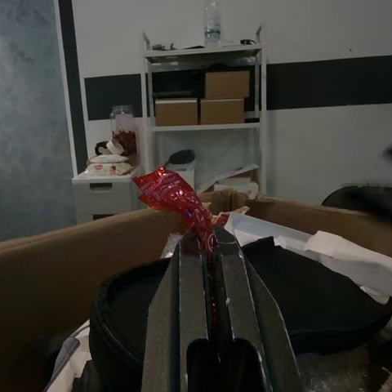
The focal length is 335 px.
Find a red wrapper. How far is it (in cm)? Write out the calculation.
Pixel: (176, 196)
Edges: (143, 175), (213, 228)
Apparent size = sqrt((213 - 143)**2 + (228 - 175)**2) = 88 px
True size ~ 2.5 cm
Distance from the camera = focal length * true size / apparent size = 335 * 2.5 / 88 = 9.5 cm
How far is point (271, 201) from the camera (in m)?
0.440
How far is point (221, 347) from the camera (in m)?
0.069
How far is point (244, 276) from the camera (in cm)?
7.9
